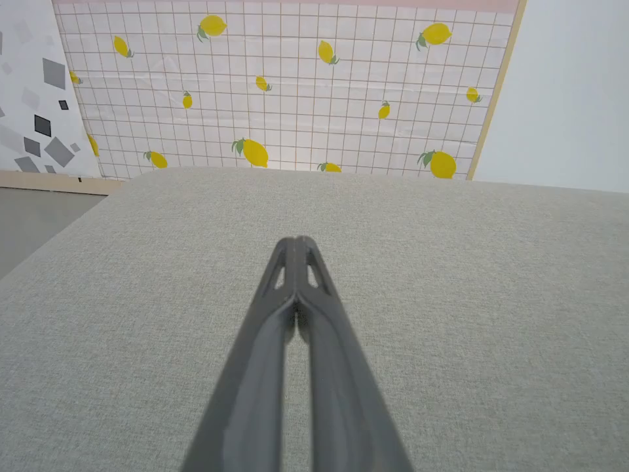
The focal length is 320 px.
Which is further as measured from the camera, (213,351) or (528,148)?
(528,148)

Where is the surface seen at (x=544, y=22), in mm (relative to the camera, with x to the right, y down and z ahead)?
(657, -608, 918)

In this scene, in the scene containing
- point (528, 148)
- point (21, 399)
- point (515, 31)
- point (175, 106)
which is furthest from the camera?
point (528, 148)

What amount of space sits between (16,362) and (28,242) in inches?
38.58

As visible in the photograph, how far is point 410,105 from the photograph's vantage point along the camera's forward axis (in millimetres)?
939

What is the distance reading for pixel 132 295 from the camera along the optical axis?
0.28 m

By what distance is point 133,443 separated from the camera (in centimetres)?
18.9

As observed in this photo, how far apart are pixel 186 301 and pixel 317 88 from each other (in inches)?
32.09

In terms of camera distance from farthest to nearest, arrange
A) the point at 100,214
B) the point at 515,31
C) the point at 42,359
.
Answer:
the point at 515,31
the point at 100,214
the point at 42,359

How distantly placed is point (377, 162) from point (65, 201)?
3.785ft

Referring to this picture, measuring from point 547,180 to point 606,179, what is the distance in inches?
8.19

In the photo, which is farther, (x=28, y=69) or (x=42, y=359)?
(x=28, y=69)

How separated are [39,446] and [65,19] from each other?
1.13 m

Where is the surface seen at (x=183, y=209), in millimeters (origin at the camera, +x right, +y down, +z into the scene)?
(-171, -35, 407)

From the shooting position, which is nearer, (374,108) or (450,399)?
(450,399)

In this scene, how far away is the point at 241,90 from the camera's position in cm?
92.8

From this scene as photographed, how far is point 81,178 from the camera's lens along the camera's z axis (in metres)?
1.12

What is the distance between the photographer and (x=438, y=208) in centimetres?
42.4

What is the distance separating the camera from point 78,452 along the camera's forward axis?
0.18 metres

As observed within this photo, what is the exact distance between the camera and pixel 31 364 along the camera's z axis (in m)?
0.22

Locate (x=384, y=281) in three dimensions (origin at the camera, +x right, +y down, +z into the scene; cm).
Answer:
(6.5, 4.2, 30.7)

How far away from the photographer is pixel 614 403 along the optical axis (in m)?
0.23

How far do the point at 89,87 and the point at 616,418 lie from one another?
4.259 feet
